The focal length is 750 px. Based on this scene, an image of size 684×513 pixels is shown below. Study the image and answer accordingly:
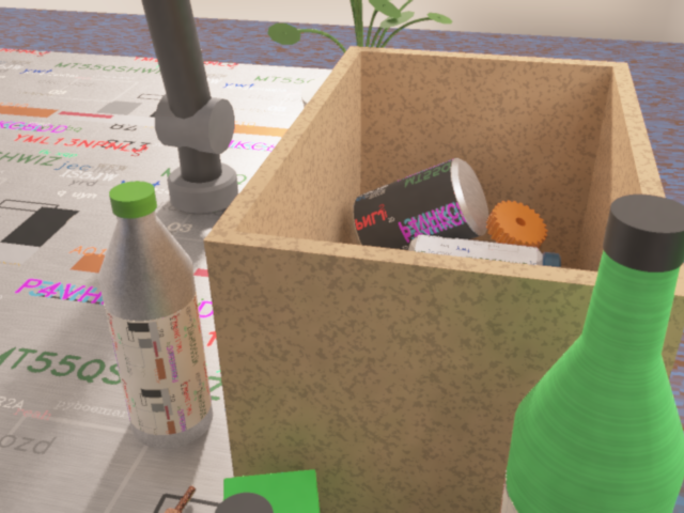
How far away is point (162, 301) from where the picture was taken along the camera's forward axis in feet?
1.69

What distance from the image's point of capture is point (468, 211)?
646 mm

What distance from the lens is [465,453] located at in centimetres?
46.3

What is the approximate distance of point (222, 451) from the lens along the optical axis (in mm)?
581

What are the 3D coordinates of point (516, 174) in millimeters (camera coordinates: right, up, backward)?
(176, 82, -751)

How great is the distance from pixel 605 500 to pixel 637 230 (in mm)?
117

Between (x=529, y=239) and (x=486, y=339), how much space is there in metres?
0.27

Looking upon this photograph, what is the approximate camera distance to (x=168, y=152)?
1.06 meters

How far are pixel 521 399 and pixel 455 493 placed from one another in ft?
0.31

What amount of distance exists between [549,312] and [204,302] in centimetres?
43.2

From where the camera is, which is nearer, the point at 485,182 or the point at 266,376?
the point at 266,376

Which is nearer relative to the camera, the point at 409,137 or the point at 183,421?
the point at 183,421

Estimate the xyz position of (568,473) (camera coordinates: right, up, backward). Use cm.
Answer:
(9.5, -9.1, -31.3)

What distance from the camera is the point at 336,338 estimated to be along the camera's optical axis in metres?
0.44

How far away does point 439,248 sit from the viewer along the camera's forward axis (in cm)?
62.5

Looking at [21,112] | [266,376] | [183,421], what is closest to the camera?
[266,376]

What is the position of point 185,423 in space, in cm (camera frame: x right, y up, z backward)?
(-12.1, -12.9, -57.7)

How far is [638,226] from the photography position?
0.885 ft

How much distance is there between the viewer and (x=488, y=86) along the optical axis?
27.98 inches

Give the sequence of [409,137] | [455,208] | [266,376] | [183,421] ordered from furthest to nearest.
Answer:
[409,137], [455,208], [183,421], [266,376]

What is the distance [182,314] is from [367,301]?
17.0cm

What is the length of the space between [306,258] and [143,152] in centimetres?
71.3

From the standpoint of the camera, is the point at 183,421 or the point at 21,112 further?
the point at 21,112
